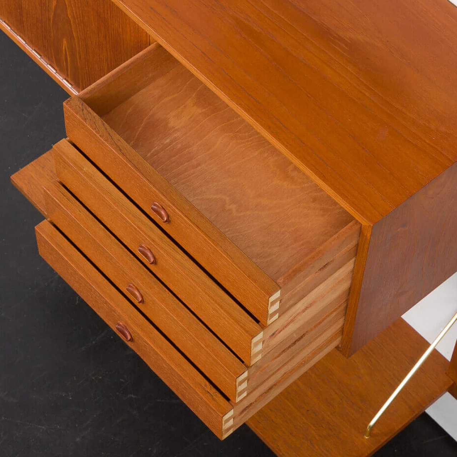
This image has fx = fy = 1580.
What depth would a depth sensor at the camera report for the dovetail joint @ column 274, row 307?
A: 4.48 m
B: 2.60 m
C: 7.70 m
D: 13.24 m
B
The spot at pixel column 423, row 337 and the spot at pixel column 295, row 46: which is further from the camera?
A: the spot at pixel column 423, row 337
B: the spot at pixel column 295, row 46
A
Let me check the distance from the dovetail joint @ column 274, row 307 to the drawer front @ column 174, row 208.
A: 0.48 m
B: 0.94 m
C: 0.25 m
C
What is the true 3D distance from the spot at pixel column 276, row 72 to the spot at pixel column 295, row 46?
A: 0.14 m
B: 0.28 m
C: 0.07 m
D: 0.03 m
C
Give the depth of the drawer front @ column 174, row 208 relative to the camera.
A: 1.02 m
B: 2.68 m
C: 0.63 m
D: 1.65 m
B
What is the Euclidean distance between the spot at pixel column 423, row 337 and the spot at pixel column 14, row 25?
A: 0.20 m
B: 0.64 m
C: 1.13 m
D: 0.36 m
C
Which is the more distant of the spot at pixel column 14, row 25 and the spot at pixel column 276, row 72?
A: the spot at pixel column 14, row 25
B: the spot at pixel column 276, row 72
A
